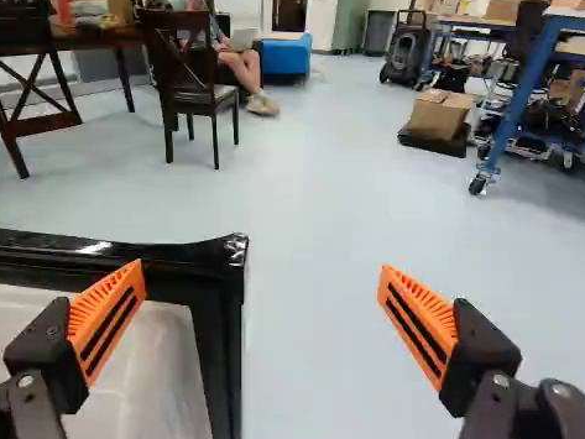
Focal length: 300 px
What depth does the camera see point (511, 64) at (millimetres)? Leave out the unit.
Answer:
3089
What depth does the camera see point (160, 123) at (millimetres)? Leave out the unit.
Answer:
2532
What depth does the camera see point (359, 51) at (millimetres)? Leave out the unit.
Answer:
7029
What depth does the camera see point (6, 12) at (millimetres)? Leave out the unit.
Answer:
1246
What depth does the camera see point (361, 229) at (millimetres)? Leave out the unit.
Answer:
1548
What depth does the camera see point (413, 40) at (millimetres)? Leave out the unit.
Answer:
3919
